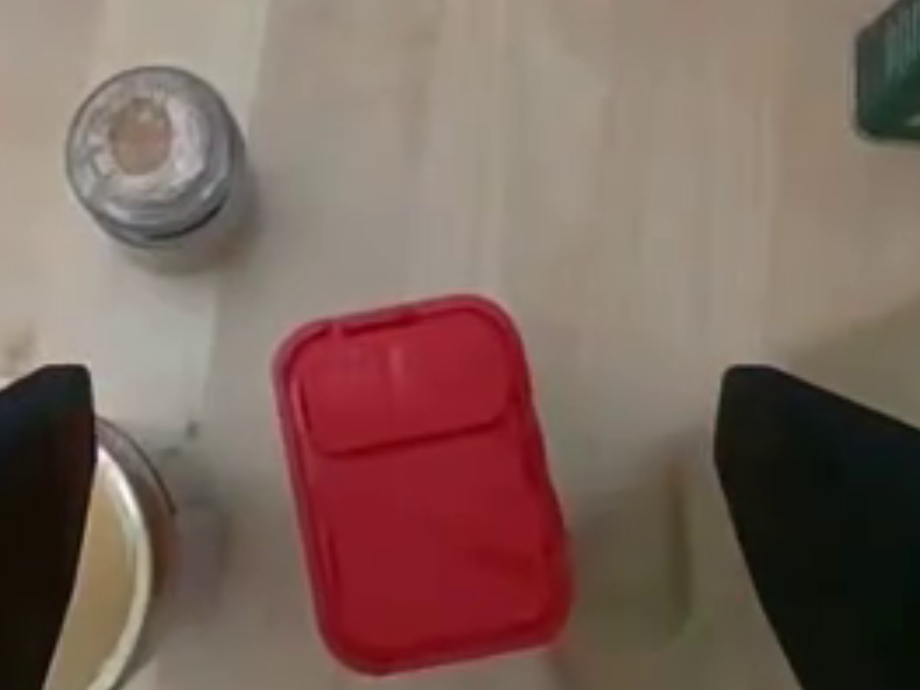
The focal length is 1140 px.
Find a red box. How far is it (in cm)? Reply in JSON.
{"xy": [439, 569], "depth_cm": 20.6}
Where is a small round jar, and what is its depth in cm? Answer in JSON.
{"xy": [159, 148], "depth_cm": 25.1}
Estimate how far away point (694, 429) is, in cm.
28.7
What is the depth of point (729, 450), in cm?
10.7
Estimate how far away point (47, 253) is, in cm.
30.6
